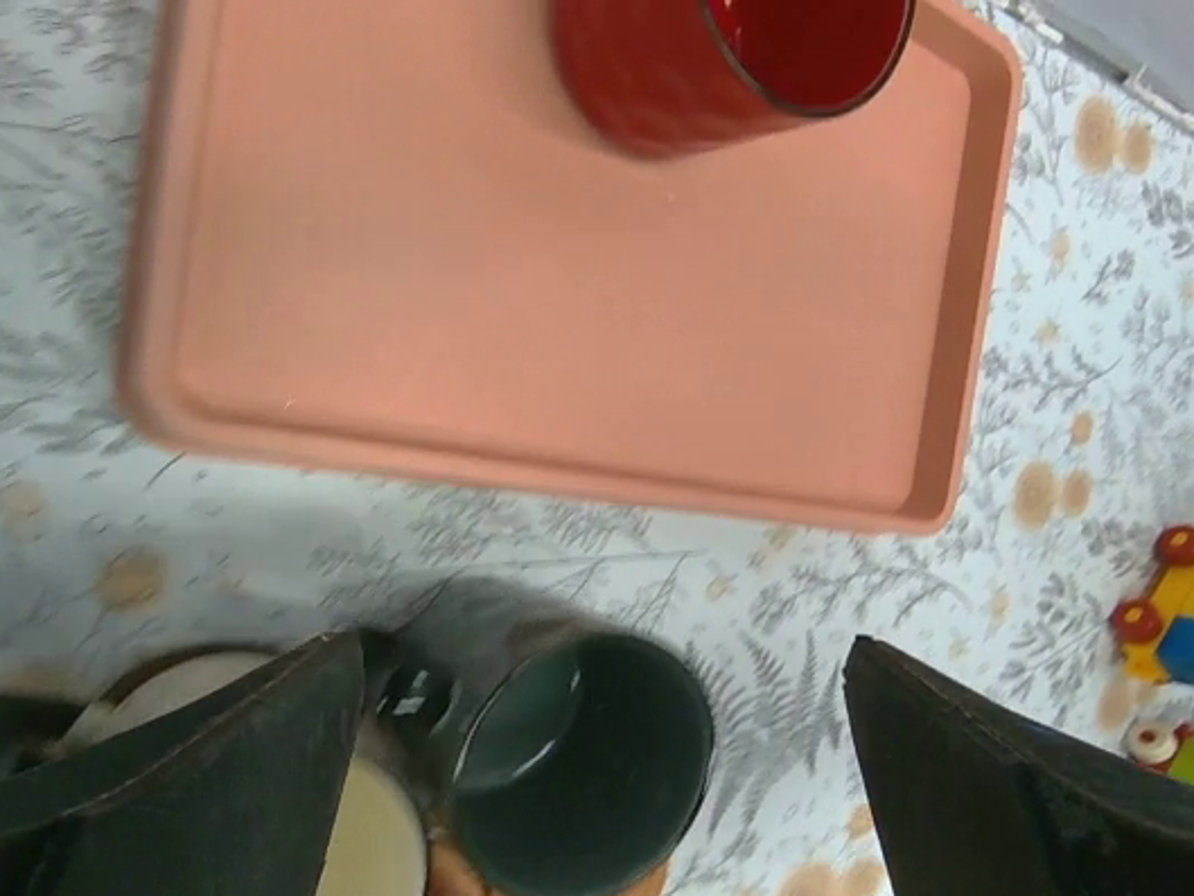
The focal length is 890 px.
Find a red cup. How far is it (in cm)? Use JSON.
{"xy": [671, 77], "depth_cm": 26.5}
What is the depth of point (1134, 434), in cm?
55.3
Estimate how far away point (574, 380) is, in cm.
33.4
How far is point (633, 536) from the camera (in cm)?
37.4
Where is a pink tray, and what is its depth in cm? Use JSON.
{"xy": [407, 271], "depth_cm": 29.7}
